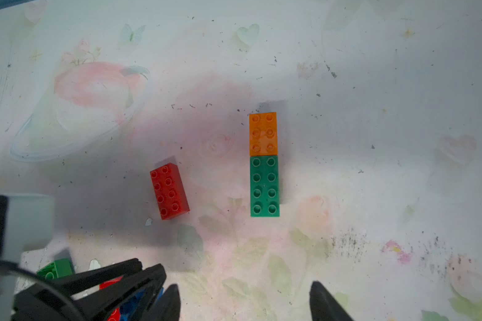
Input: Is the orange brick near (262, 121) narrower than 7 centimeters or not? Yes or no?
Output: Yes
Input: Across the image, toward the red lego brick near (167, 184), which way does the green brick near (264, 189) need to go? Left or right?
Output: left
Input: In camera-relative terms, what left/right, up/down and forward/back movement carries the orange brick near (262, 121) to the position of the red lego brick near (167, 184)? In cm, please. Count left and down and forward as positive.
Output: +12.2, +7.1, +2.8
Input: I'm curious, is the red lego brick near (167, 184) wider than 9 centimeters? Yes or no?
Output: No
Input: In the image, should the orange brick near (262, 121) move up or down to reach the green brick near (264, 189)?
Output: down
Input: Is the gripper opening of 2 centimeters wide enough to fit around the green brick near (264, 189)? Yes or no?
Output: No
